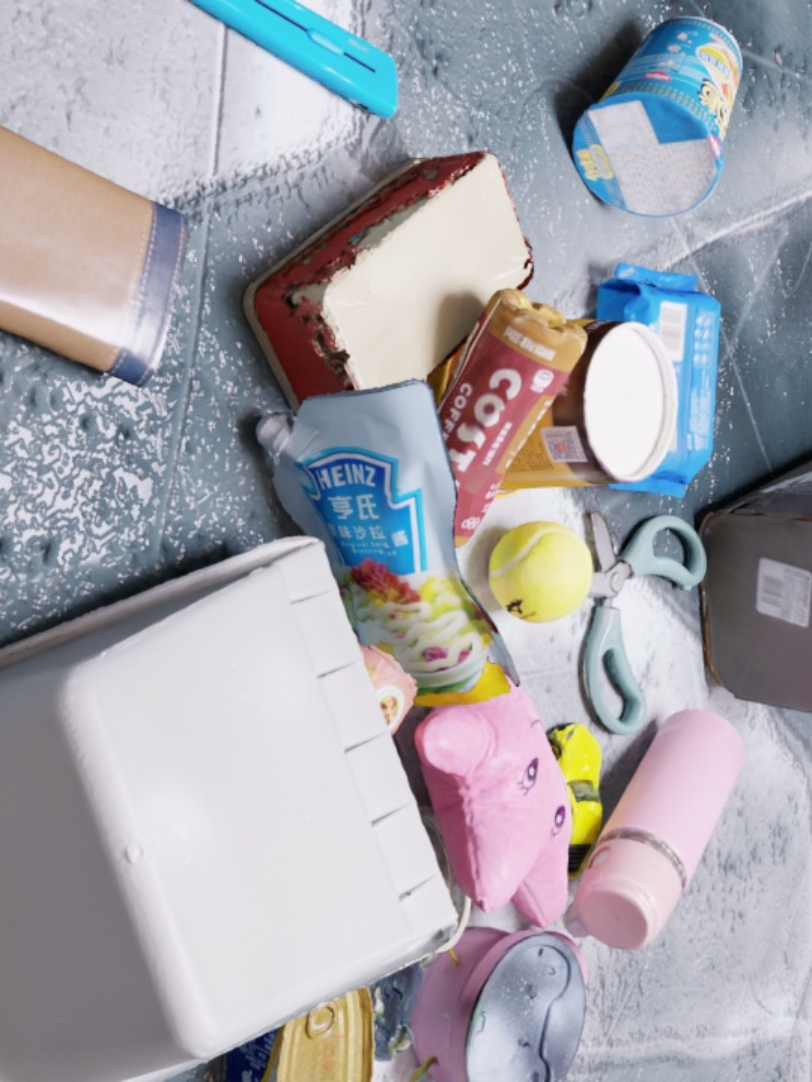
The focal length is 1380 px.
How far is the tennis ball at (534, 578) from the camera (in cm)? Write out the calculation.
Endpoints: (488, 571), (594, 571)
True size ≈ 6.6 cm
Apparent size = 594 - 488 = 106 px
Depth = focal length * true size / apparent size = 1380 * 6.6 / 106 = 85.9 cm
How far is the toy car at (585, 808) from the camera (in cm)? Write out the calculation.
Endpoints: (557, 725), (578, 872)
True size ≈ 10.1 cm
Apparent size = sqrt((578 - 557)^2 + (872 - 725)^2) = 148 px
Depth = focal length * true size / apparent size = 1380 * 10.1 / 148 = 94.2 cm
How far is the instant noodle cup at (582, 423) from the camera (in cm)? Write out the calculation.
Endpoints: (641, 323), (550, 487)
True size ≈ 11.2 cm
Apparent size = sqrt((641 - 550)^2 + (487 - 323)^2) = 188 px
Depth = focal length * true size / apparent size = 1380 * 11.2 / 188 = 82.2 cm
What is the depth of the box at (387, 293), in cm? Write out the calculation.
Endpoints: (274, 376), (510, 196)
True size ≈ 16.2 cm
Apparent size = sqrt((510 - 274)^2 + (376 - 196)^2) = 297 px
Depth = focal length * true size / apparent size = 1380 * 16.2 / 297 = 75.3 cm
